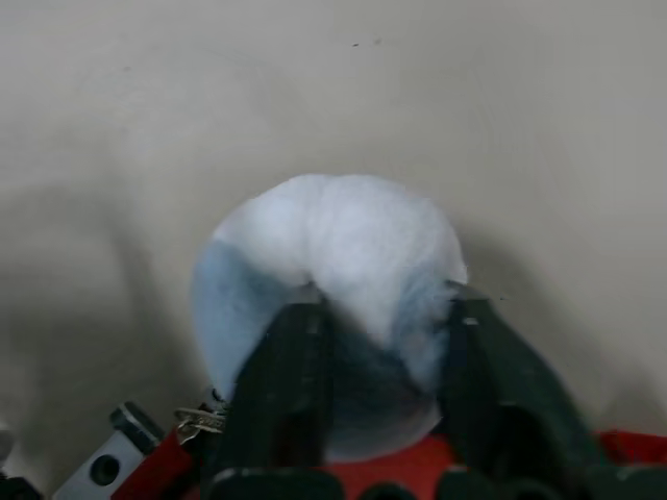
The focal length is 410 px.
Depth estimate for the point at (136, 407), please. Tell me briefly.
The point at (136, 407) sits about 13.1 cm away.
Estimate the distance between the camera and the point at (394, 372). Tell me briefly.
The camera is 8.3 cm from the point at (394, 372).
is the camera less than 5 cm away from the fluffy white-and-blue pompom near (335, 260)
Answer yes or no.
no
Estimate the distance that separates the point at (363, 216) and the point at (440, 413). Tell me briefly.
The distance is about 4.6 cm.
